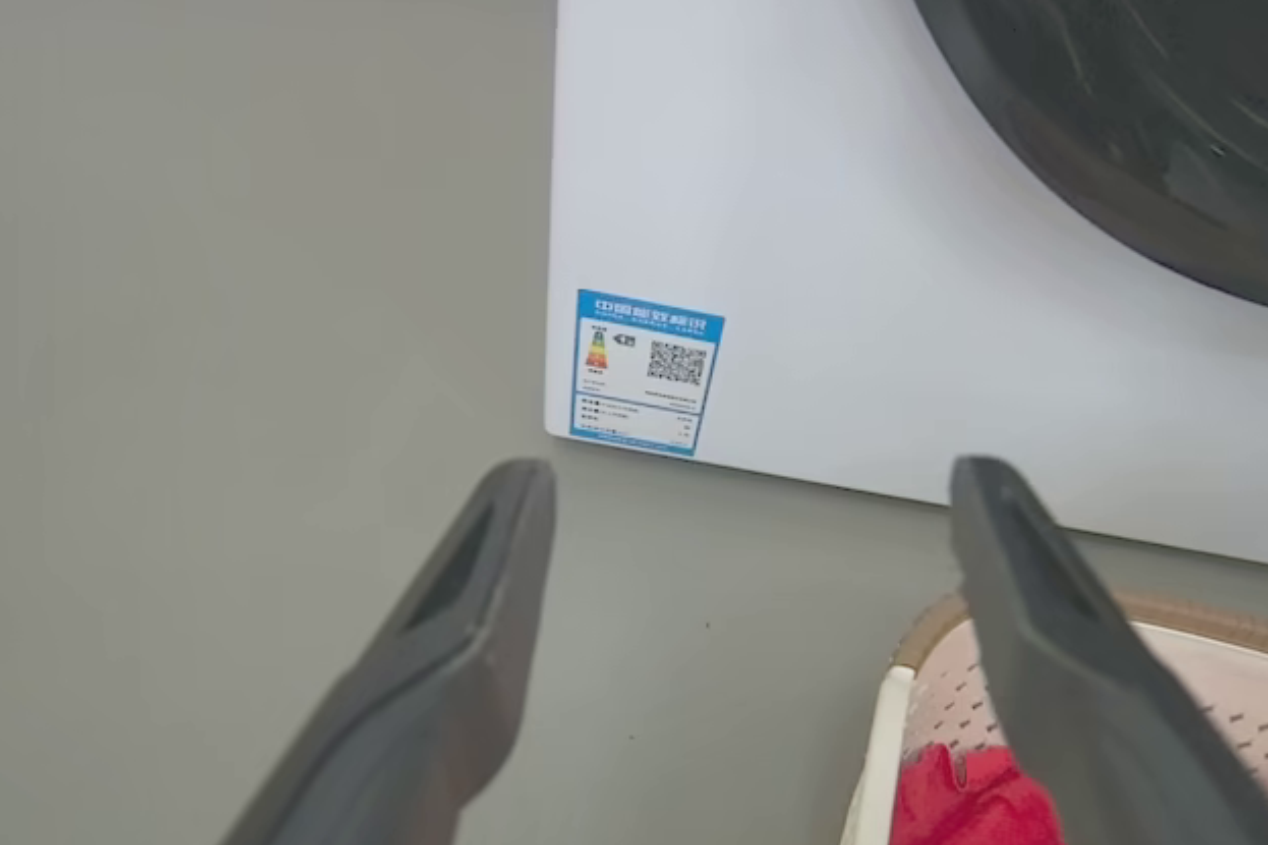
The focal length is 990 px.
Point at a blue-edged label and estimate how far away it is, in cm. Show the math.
Location: (640, 343)
Opposite edges: (574, 362), (709, 386)
Size in the image = sqrt((709 - 574)^2 + (386 - 362)^2) = 137 px
Physical size: about 6.4 cm
Distance = focal length * physical size / size in the image = 990 * 6.4 / 137 = 46.2 cm
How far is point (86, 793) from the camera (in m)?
0.397
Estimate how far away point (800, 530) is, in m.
0.528
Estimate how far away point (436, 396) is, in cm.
55.1
